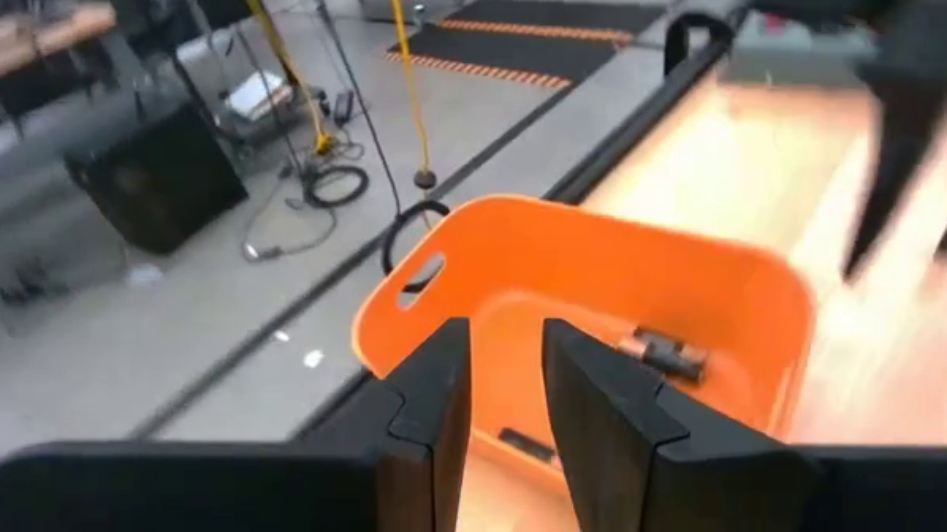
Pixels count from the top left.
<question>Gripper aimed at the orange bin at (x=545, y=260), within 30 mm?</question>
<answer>No.</answer>
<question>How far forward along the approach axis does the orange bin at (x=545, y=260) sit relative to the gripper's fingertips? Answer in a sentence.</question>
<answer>The fingertips would come level with the orange bin at (x=545, y=260) after a forward move of 221 mm.</answer>
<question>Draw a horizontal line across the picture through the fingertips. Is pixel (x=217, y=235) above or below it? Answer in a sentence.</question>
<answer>Pixel (x=217, y=235) appears above the fingertips in the picture.</answer>
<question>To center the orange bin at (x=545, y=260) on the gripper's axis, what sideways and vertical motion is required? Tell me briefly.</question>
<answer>It's 41 mm to the right and 65 mm down.</answer>
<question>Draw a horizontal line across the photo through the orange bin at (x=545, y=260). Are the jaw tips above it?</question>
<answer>No.</answer>
